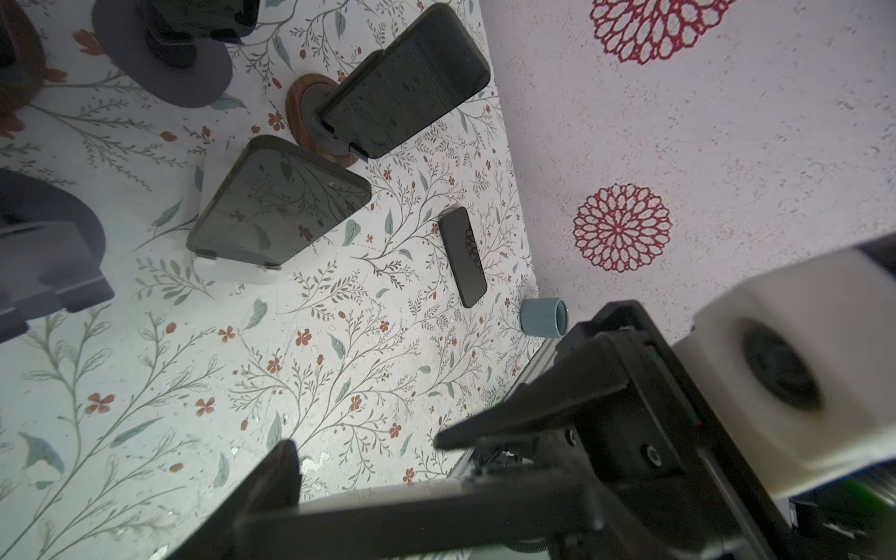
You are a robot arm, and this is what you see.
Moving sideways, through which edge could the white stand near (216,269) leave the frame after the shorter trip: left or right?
Left
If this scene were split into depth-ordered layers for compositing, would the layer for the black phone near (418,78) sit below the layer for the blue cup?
No
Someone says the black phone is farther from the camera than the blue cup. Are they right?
No
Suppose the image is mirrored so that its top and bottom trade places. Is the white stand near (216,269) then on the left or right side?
Left
